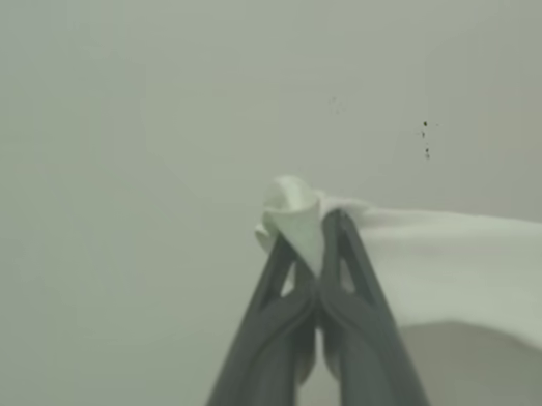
depth of the spot at pixel (249,262)
(in centimeters) Return JSON.
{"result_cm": 47.8}
How much distance separates the camera from the plain pale wall near (96,39) (centimeters)? Return JSON.
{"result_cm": 46.9}
Measure how far the plain pale wall near (96,39) and the spot at pixel (151,88) are from each other. (in centimeters) Return JSON.
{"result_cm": 6.4}
how far is the spot at pixel (103,44) from the spot at pixel (155,56) in real life
(in centimeters) Return JSON.
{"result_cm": 4.7}
Estimate the distance between the camera and the spot at pixel (120,29). (in centimeters) Return JSON.
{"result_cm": 46.7}
